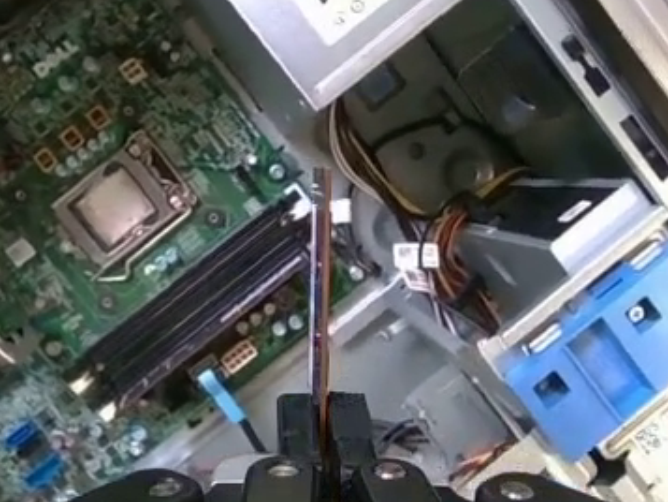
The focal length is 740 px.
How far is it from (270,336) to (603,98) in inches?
8.65

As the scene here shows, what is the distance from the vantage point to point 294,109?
0.993 feet

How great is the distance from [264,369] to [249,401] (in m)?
0.021

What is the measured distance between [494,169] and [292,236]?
0.419ft

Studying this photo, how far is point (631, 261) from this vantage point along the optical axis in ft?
0.941

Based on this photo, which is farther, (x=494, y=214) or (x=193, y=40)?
(x=193, y=40)

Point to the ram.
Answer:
[313,306]

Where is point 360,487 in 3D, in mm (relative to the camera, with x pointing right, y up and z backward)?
(4, -38, -121)

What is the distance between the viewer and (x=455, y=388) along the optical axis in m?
0.391

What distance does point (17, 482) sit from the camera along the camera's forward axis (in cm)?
40.3

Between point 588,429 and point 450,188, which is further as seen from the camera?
point 450,188

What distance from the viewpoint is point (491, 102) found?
280mm

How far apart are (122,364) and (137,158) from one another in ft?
0.372

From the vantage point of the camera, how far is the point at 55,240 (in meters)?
0.394

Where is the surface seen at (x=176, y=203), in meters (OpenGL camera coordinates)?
(-0.087, 0.026, -0.401)

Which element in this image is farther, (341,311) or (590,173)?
(341,311)

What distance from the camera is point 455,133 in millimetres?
432

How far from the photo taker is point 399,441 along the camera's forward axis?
1.426ft
